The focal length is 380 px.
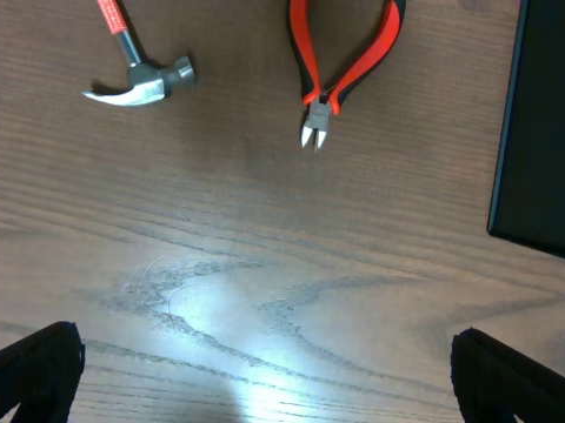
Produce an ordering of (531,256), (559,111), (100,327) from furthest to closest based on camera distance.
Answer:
(531,256) > (100,327) > (559,111)

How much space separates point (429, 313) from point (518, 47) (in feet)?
0.615

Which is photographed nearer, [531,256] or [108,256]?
[108,256]

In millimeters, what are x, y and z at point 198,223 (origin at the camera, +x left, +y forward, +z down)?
(55, 247, 8)

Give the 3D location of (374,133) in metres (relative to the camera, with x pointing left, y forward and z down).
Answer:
(-0.060, 0.252, -0.051)

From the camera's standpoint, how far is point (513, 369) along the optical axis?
0.074m

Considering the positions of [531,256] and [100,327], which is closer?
[100,327]

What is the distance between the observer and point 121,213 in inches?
9.50

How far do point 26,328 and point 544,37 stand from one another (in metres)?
0.377

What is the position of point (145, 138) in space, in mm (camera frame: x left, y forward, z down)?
(86, 238, -46)

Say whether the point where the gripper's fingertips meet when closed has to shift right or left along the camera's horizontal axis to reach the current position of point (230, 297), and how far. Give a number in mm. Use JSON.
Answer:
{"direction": "left", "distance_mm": 31}

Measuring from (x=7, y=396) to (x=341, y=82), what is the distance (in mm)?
220

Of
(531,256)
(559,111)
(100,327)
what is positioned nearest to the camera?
(559,111)

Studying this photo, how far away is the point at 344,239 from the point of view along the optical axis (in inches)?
10.15

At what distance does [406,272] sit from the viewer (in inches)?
10.42

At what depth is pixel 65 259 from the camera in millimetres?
241

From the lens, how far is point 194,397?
0.853 feet

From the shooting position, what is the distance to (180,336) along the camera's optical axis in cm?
25.4

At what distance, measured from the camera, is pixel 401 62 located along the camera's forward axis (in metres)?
0.249

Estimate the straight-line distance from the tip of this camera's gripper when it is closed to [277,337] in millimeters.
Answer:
174

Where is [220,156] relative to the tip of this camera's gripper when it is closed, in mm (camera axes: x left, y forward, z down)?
(36, 149, -69)

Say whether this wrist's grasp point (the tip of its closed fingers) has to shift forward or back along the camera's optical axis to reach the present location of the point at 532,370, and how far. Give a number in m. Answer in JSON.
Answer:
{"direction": "back", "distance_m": 0.023}

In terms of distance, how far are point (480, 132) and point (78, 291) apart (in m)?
0.287

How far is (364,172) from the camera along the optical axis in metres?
0.254

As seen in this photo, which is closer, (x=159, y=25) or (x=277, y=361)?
(x=159, y=25)

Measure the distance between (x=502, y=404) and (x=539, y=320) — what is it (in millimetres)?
248

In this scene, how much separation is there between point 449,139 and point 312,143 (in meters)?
0.092
